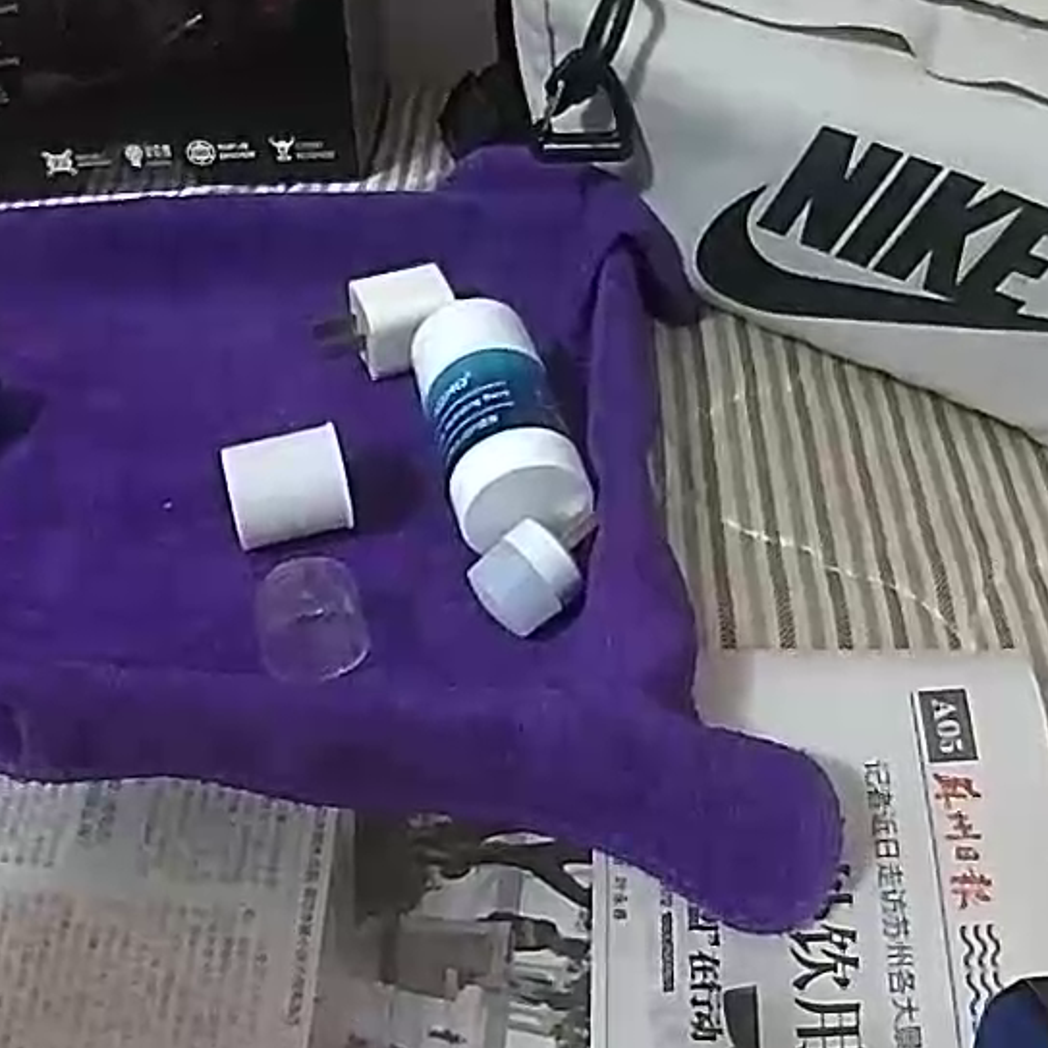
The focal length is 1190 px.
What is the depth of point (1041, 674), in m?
0.29
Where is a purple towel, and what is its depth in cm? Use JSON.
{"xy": [66, 628], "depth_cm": 31.0}
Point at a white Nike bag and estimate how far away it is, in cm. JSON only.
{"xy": [989, 80], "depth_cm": 28.4}
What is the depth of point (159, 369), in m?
0.38
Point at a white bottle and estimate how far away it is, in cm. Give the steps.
Location: (506, 454)
Edges: (436, 441), (557, 407)
Apparent span = √((557 − 436)² + (441 − 407)²) = 126 px
Physical span ≈ 3.3 cm
Distance = focal length × physical span / apparent span = 1190 × 3.3 / 126 = 31.2 cm
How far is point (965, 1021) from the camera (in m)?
0.23
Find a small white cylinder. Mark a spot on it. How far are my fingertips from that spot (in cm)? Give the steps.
Where the fingertips would meet: pixel (480, 963), depth ≈ 12.9 cm
Small white cylinder: pixel (292, 489), depth ≈ 30.8 cm
Forward = object depth − fingertip depth = 30.8 − 12.9 = 17.9 cm
Right of the fingertips ≈ -4.8 cm
Down from the fingertips ≈ -7.5 cm
Straight-line distance = √(forward² + right² + down²) = √(17.9² + (-4.8)² + (-7.5)²) = 20.0 cm
